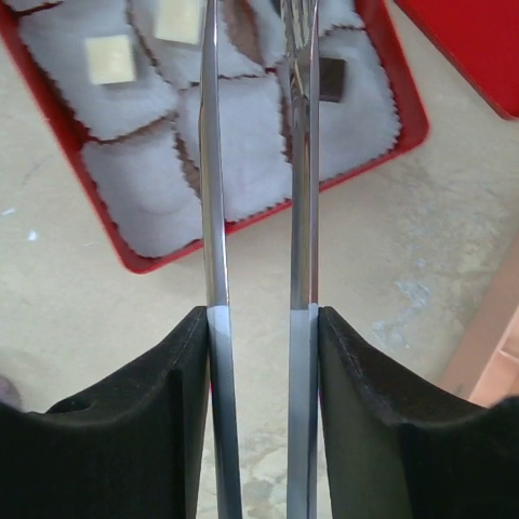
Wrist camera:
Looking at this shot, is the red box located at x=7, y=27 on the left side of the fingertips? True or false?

true

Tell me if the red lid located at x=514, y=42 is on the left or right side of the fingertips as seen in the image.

right

